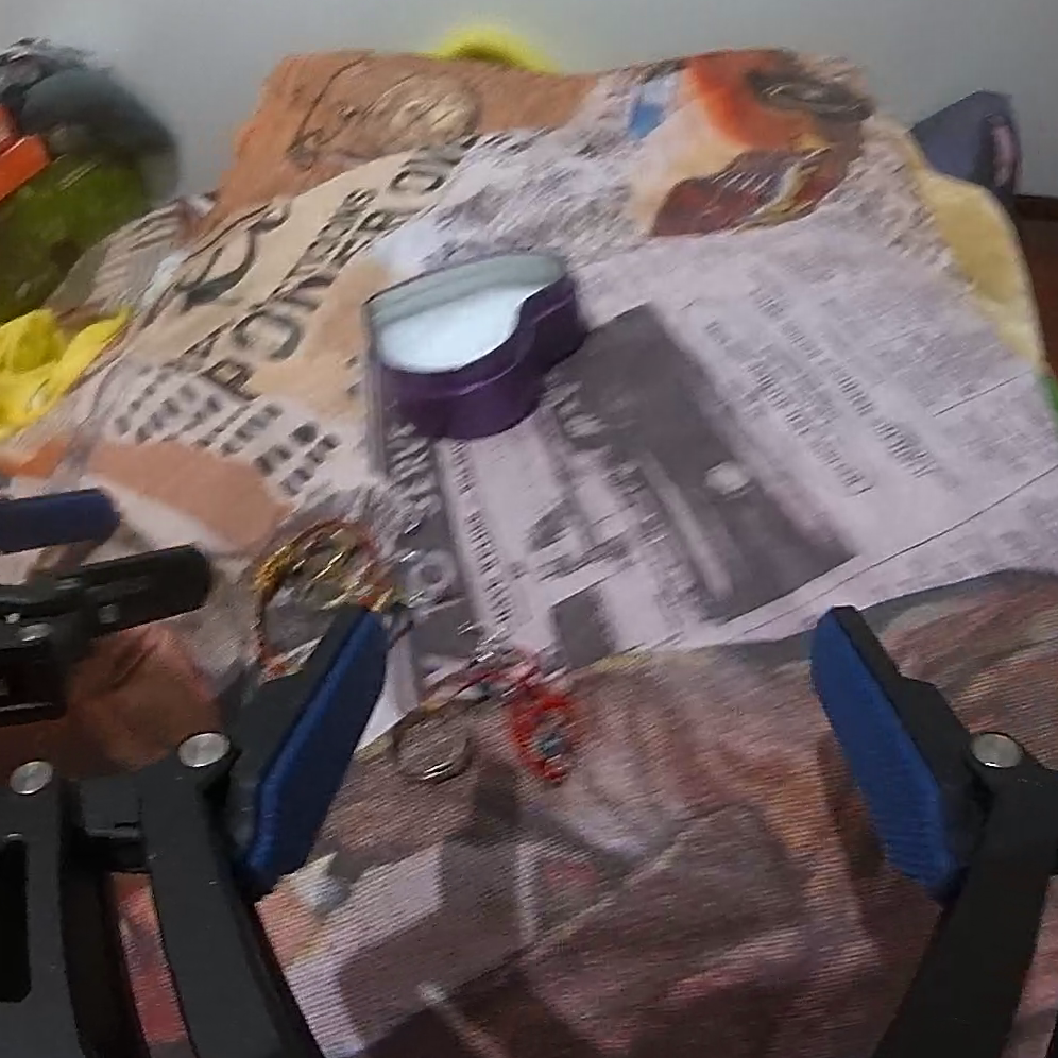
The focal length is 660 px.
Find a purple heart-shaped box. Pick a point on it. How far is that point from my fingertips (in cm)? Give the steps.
Where the fingertips would meet: at (597, 630), depth ≈ 12.9 cm
Purple heart-shaped box: at (439, 333), depth ≈ 27.6 cm
Ahead = object depth - fingertip depth = 27.6 - 12.9 = 14.7 cm
Right of the fingertips ≈ -6.7 cm
Down from the fingertips ≈ -8.7 cm
Distance = √(ahead² + right² + down²) = √(14.7² + (-6.7)² + (-8.7)²) = 18.3 cm
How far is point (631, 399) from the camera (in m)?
0.26
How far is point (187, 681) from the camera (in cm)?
16.8
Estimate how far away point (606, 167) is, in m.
0.43
